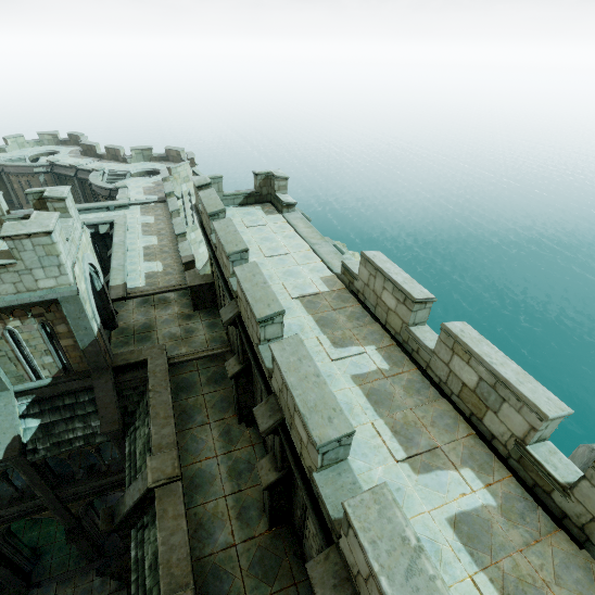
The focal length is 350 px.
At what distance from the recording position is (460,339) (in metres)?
6.72

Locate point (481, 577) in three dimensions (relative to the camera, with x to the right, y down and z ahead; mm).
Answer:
(2514, 3835, 4770)

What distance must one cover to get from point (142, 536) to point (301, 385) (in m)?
8.35

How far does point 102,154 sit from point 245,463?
3962 cm

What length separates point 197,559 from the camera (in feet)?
28.3

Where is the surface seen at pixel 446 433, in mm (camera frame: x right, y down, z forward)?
(2798, 2569, 6588)

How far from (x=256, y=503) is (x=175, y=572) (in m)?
2.63

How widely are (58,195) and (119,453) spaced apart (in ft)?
32.5

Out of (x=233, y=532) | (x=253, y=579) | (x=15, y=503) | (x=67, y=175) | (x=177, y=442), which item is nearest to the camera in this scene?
(x=253, y=579)

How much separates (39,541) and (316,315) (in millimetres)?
19909

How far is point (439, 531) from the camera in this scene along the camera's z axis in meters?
5.21

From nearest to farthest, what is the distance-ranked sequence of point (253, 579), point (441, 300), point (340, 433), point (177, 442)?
point (340, 433) < point (253, 579) < point (177, 442) < point (441, 300)

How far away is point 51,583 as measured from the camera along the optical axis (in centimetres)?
1595

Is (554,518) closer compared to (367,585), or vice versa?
(367,585)

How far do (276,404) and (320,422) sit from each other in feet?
5.99

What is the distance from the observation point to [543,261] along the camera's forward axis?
254 ft

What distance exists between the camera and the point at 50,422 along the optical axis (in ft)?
40.8

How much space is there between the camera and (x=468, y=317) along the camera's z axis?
5376 cm

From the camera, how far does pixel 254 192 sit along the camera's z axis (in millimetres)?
15729

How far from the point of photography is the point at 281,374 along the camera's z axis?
19.6 feet

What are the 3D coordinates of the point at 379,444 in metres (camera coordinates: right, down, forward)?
(1.49, 2.70, 6.36)

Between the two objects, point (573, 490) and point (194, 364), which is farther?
point (194, 364)

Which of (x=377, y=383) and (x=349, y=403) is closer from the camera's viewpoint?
(x=349, y=403)
